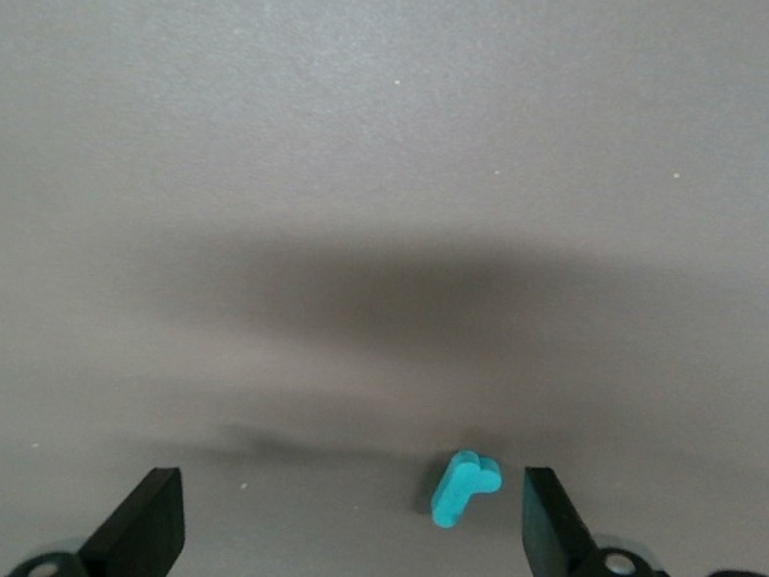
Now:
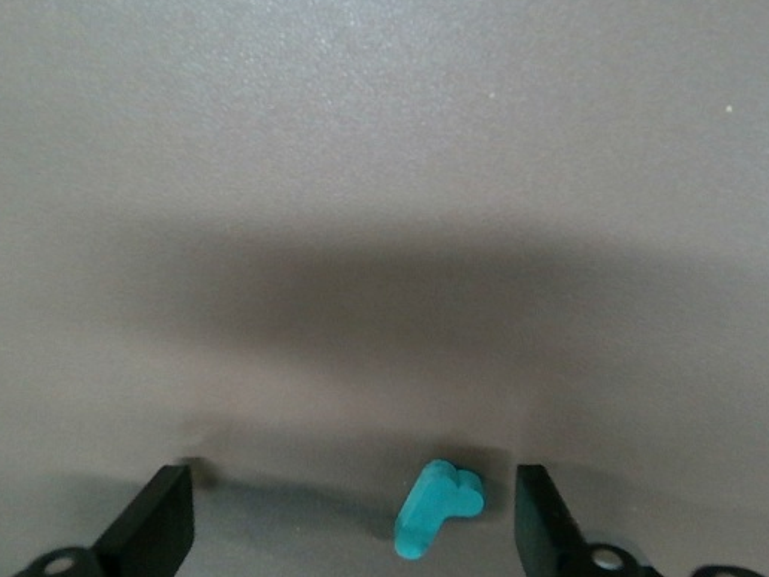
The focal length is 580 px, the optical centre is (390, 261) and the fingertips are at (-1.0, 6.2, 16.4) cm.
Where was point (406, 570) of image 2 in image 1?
[441, 535]
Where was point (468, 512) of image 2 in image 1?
[490, 489]
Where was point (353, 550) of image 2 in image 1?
[398, 522]
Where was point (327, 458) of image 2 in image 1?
[358, 438]
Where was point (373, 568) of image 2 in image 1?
[412, 534]
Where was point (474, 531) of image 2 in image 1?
[495, 504]
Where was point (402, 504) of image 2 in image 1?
[436, 486]
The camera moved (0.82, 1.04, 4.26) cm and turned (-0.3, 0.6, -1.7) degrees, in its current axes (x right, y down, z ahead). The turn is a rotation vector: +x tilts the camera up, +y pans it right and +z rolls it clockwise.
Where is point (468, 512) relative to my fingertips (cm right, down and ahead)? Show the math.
Same point in image 1: (490, 489)
Lens distortion: small
With the camera's turn undone = (490, 489) rotated by (0.3, -0.6, 1.7) degrees = (477, 488)
Parallax in y = 488 − 512 = -24 px
Pixels from centre = 488 − 261 = 227 px
Depth = (focal length × move down − pixels from centre × move ahead) / parallax = (580 × 1.04 − 227 × 4.26) / (-24) = (603.2 − 967.02) / (-24) = -363.82 / (-24) = 15.2 cm
Right of the camera = (x − centre x) × depth / focal length = (468 − 390) × 15.2 / 580 = 2.0 cm
Down from the camera = (y − centre y) × depth / focal length = (512 − 261) × 15.2 / 580 = 6.6 cm
Offset = (right, down, depth) − fingertips = (2.0, 6.6, 15.2) − (-1.0, 6.2, 16.4) = (3.0, 0.4, -1.2) cm
Between the fingers? maybe
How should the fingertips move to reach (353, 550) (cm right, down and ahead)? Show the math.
Same point in image 1: (398, 522)
Lens distortion: small
With the camera's turn undone = (398, 522) rotated by (0.3, -0.6, 1.7) degrees = (384, 518)
Parallax in y = 518 − 550 = -32 px
Pixels from centre = 518 − 261 = 257 px
Depth = (focal length × move down − pixels from centre × move ahead) / parallax = (580 × 1.04 − 257 × 4.26) / (-32) = (603.2 − 1094.82) / (-32) = -491.62 / (-32) = 15.4 cm
Right of the camera = (x − centre x) × depth / focal length = (353 − 390) × 15.4 / 580 = -1.0 cm
Down from the camera = (y − centre y) × depth / focal length = (550 − 261) × 15.4 / 580 = 7.7 cm
Offset = (right, down, depth) − fingertips = (-1.0, 7.7, 15.4) − (-1.0, 6.2, 16.4) = (0.0, 1.5, -1.0) cm
Between the fingers? maybe
